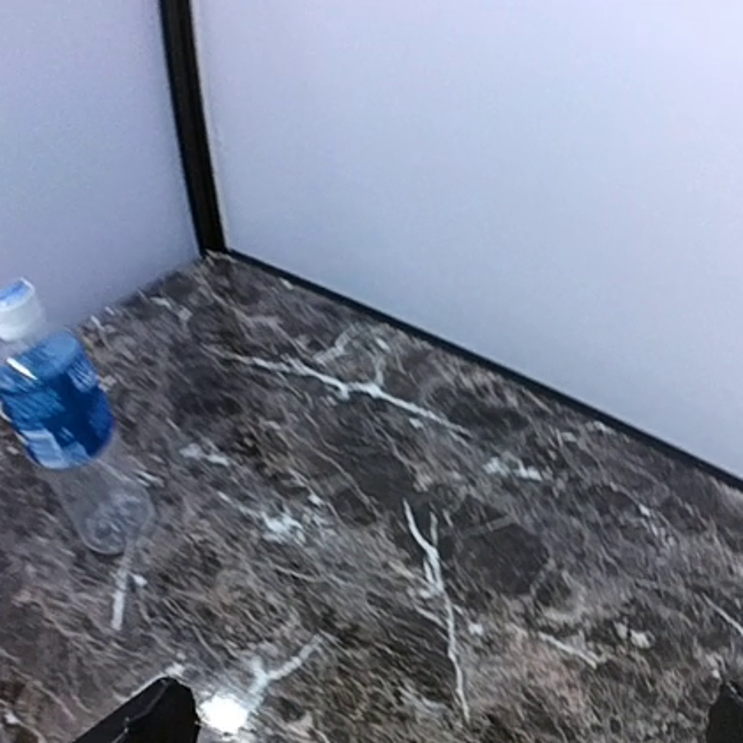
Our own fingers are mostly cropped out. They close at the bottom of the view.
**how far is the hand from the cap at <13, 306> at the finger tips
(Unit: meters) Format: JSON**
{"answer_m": 0.321}

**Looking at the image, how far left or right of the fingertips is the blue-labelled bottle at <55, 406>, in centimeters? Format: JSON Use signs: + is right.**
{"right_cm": -23.2}

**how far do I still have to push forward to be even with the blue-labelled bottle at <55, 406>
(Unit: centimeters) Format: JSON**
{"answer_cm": 21.4}

